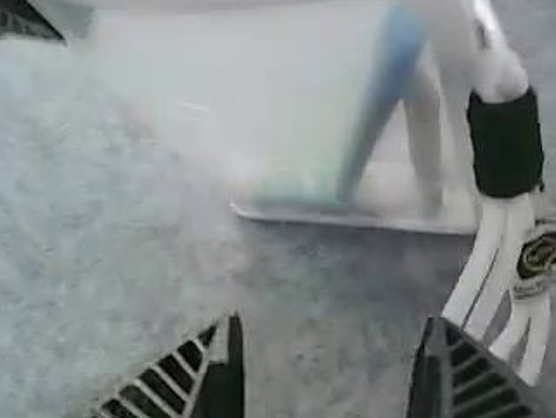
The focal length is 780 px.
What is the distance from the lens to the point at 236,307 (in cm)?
33.9

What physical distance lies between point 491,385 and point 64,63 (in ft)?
1.49

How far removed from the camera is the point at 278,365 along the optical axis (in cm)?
31.4

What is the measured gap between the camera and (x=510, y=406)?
10.3 cm

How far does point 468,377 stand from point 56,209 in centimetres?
33.4

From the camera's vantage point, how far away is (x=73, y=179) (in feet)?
1.40

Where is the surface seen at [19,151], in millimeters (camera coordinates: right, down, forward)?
(-148, -33, 454)

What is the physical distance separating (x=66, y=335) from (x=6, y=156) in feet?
0.49

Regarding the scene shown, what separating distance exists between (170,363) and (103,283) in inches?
10.12

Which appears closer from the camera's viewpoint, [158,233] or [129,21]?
[129,21]

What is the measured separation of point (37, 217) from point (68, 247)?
33mm

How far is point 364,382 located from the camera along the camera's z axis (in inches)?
11.82

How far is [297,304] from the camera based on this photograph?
33.4 cm

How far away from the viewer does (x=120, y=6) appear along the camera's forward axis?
0.21 metres

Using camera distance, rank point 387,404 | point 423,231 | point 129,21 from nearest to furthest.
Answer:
point 129,21, point 387,404, point 423,231

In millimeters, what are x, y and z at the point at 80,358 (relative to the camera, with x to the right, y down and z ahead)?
(-83, 63, 336)

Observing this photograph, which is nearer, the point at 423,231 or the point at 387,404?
the point at 387,404

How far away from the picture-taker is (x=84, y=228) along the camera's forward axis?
1.303 feet

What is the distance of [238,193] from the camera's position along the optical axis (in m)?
0.36

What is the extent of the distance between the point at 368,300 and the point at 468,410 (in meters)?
0.23

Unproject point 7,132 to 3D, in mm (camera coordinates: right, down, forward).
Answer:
(-160, -45, 469)

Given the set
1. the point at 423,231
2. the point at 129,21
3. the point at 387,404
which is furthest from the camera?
the point at 423,231
